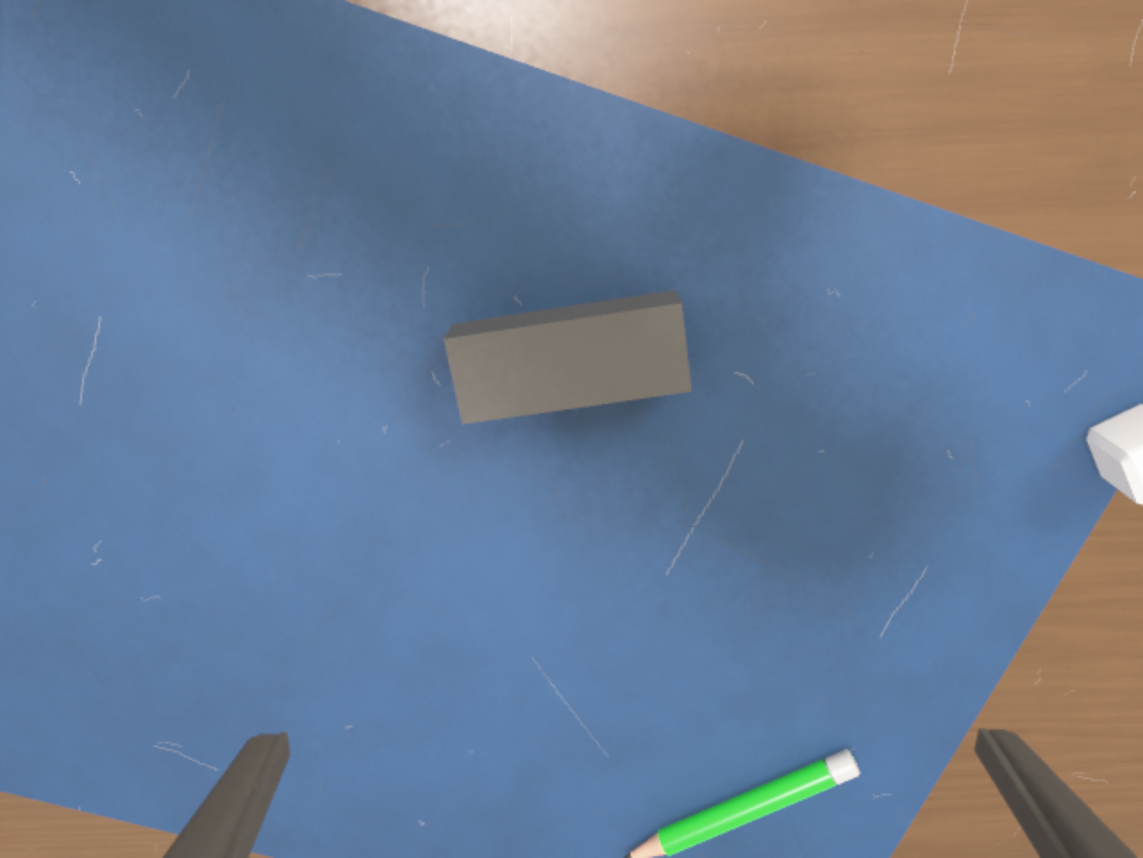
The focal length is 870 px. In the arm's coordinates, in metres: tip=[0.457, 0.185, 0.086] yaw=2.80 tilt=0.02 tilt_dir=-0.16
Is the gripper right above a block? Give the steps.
Block: pixel (568, 356)
Going straight down, the gripper lands at: (604, 363)
Gap right in the image ~ -0.012 m
Gap up in the image ~ 0.002 m
Image right, in the arm's axes = (cos(yaw), sin(yaw)) = (cos(2.80), sin(2.80)) = (-0.942, 0.335)
Image up, in the arm's axes = (-sin(yaw), cos(yaw)) = (-0.335, -0.942)
Move = gap right * image right + gap up * image up = -0.012 * (-0.942, 0.335) + 0.002 * (-0.335, -0.942) = (0.011, -0.006) m
Target = tip + move = (0.457, 0.185) + (0.011, -0.006) = (0.468, 0.179) m
Distance to move = sqrt(0.011**2 + (-0.006)**2) = 0.013 m
Lined up (within 0.02 m)? 0.013 < 0.02, so yes
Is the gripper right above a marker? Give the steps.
Marker: pixel (750, 805)
Going straight down, the gripper lands at: (604, 363)
Gap right in the image ~ 0.069 m
Gap up in the image ~ -0.205 m
Image right, in the arm's axes = (cos(yaw), sin(yaw)) = (cos(2.80), sin(2.80)) = (-0.942, 0.335)
Image up, in the arm's axes = (-sin(yaw), cos(yaw)) = (-0.335, -0.942)
Move = gap right * image right + gap up * image up = 0.069 * (-0.942, 0.335) + (-0.205) * (-0.335, -0.942) = (0.004, 0.216) m
Target = tip + move = (0.457, 0.185) + (0.004, 0.216) = (0.461, 0.401) m
Distance to move = sqrt(0.004**2 + 0.216**2) = 0.216 m
Lined up (within 0.02 m)? 0.216 >= 0.02, so no
